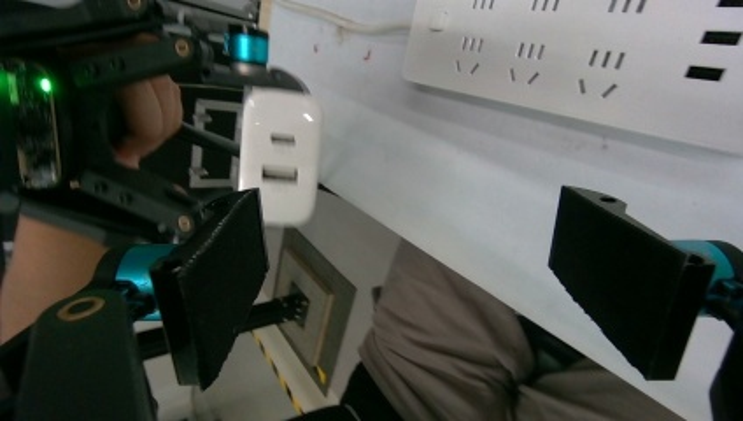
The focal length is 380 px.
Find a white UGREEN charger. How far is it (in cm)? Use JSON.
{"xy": [283, 114], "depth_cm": 13.6}
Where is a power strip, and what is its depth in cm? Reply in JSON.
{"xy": [628, 65], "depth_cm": 18.0}
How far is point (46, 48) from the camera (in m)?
0.148
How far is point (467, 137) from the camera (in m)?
0.286
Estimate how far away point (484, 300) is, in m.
0.480
